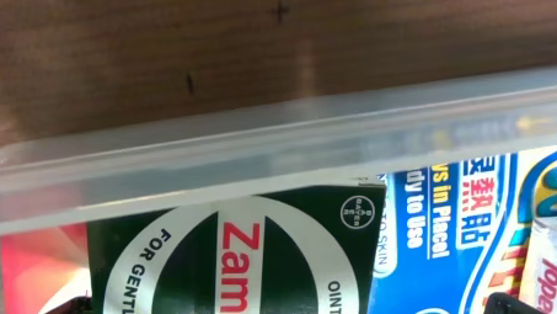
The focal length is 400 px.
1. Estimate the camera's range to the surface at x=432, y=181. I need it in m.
0.118 metres from the camera.
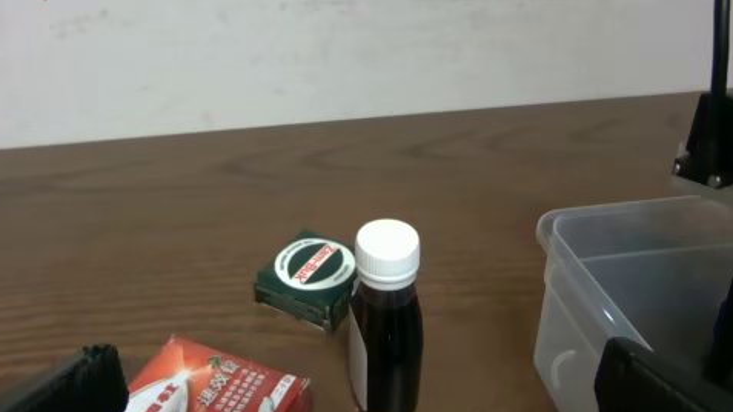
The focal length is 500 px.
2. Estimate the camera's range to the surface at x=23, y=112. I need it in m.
0.542 metres from the camera.
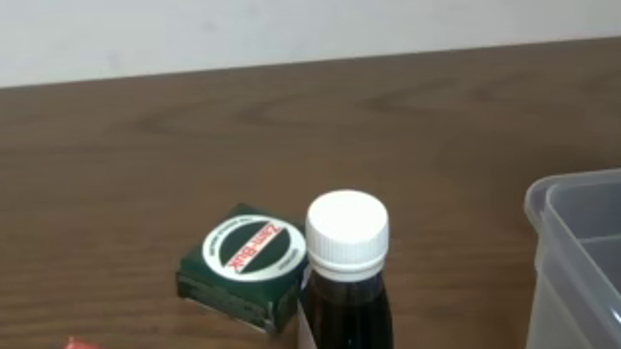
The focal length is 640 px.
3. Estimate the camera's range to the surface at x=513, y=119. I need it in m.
0.525 metres from the camera.
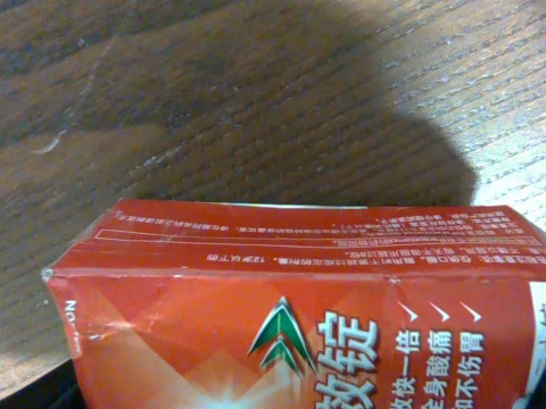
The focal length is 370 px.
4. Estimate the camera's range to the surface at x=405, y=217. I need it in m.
0.075 metres from the camera.
